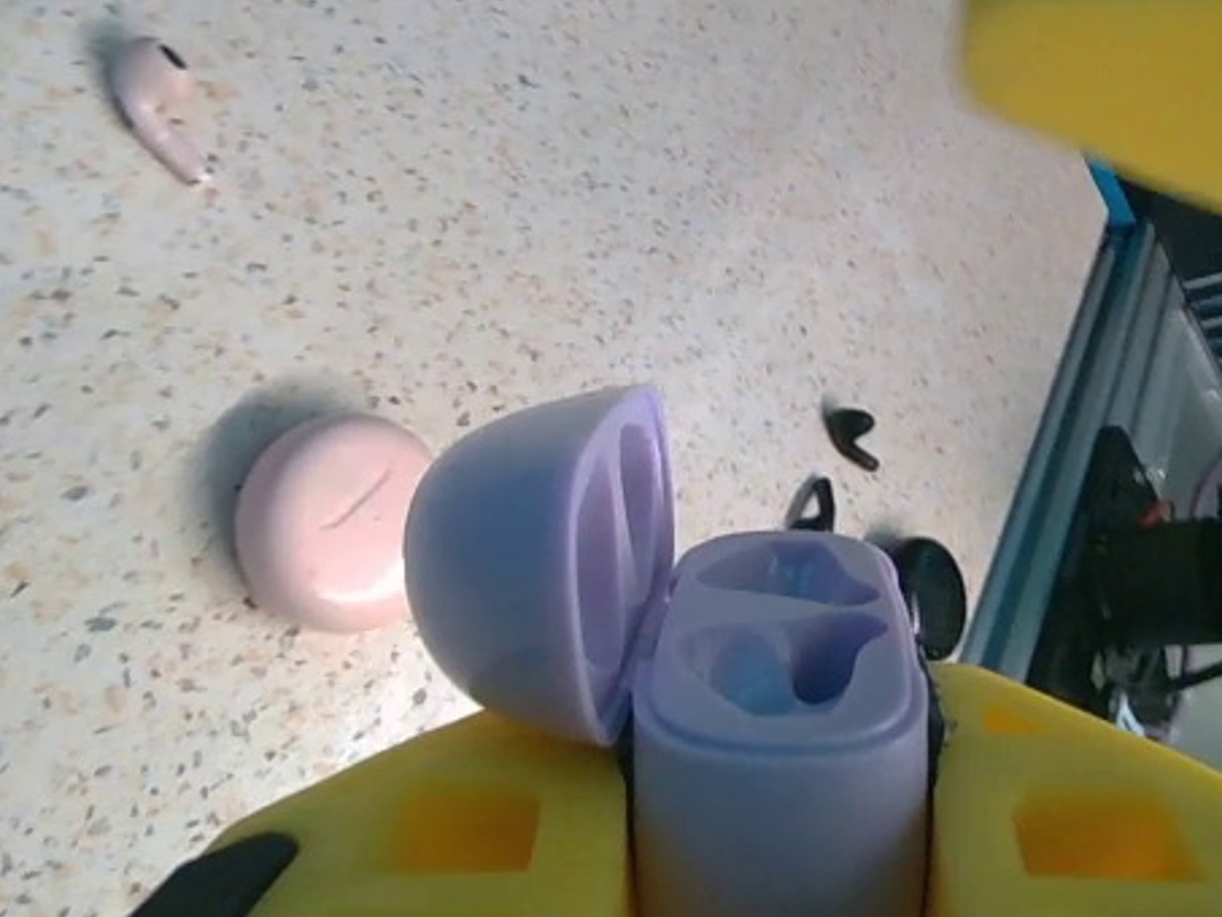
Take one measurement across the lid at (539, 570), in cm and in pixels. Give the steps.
True span: about 2.2 cm
Edges: (539, 408), (539, 726)
Span in the image = 726 - 408 = 318 px
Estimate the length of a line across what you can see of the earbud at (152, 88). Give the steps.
True span: about 2.7 cm
Edges: (143, 38), (166, 165)
Span in the image = sqrt((166 - 143)^2 + (165 - 38)^2) = 129 px
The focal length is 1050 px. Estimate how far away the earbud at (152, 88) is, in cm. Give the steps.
Depth = focal length * true span / span in the image = 1050 * 2.7 / 129 = 22.0 cm
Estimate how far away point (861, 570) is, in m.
0.08
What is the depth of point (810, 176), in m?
0.43
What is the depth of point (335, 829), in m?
0.06
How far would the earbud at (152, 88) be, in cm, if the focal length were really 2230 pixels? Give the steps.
Depth = focal length * true span / span in the image = 2230 * 2.7 / 129 = 46.7 cm
